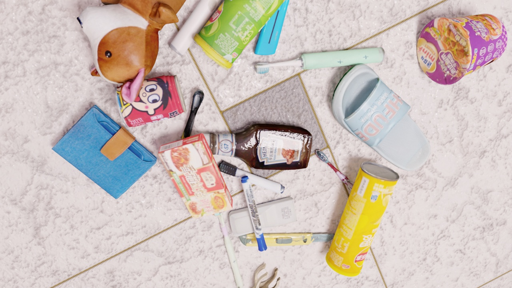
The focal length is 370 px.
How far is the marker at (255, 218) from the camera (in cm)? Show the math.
Edge pixels: (244, 176), (263, 251)
True size across the line of sight ≈ 13.9 cm
Apparent size = √((263 - 244)² + (251 - 176)²) = 77 px
Depth = focal length · true size / apparent size = 370 · 13.9 / 77 = 66.8 cm
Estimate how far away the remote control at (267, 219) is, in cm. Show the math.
Edge pixels: (229, 224), (294, 208)
True size across the line of sight ≈ 12.6 cm
Apparent size = √((294 - 229)² + (224 - 208)²) = 67 px
Depth = focal length · true size / apparent size = 370 · 12.6 / 67 = 69.6 cm
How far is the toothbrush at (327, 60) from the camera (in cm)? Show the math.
Edge pixels: (255, 66), (384, 54)
True size across the line of sight ≈ 21.7 cm
Apparent size = √((384 - 255)² + (66 - 54)²) = 130 px
Depth = focal length · true size / apparent size = 370 · 21.7 / 130 = 61.8 cm
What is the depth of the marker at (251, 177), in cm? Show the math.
Edge pixels: (218, 164), (283, 191)
True size across the line of sight ≈ 12.7 cm
Apparent size = √((283 - 218)² + (191 - 164)²) = 70 px
Depth = focal length · true size / apparent size = 370 · 12.7 / 70 = 67.1 cm
